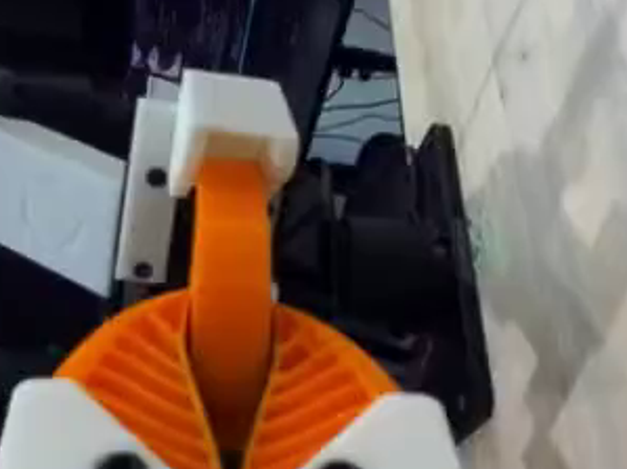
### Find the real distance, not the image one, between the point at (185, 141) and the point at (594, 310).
~0.194 metres

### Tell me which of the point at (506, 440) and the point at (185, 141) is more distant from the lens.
the point at (506, 440)

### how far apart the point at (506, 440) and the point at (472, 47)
~0.241 metres

